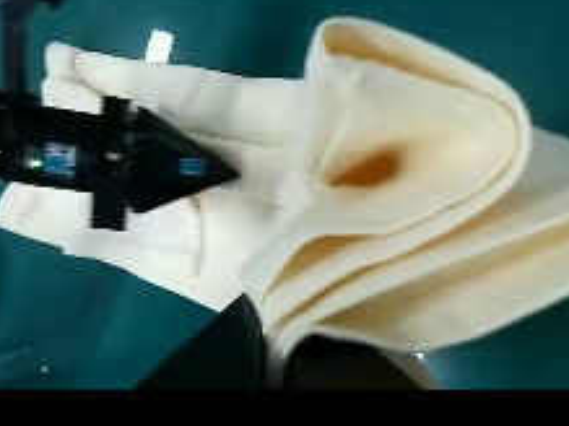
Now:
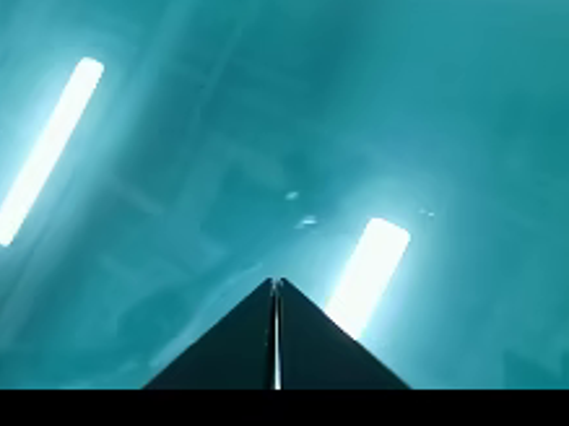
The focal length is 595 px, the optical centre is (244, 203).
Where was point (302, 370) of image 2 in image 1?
on the gripper
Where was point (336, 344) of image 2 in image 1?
on the gripper
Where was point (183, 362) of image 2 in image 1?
on the gripper
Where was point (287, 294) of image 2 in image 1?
on the gripper
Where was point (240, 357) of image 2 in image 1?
on the gripper
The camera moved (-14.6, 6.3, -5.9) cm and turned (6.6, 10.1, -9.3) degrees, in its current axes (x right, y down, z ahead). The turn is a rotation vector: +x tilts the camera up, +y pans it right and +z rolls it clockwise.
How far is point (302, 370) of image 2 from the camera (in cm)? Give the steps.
In image 1: it moves with the camera, so can't triangulate
Depth by eye ≈ 11.2 cm
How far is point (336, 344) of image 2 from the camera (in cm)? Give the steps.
In image 1: it moves with the camera, so can't triangulate
Depth by eye ≈ 12.2 cm
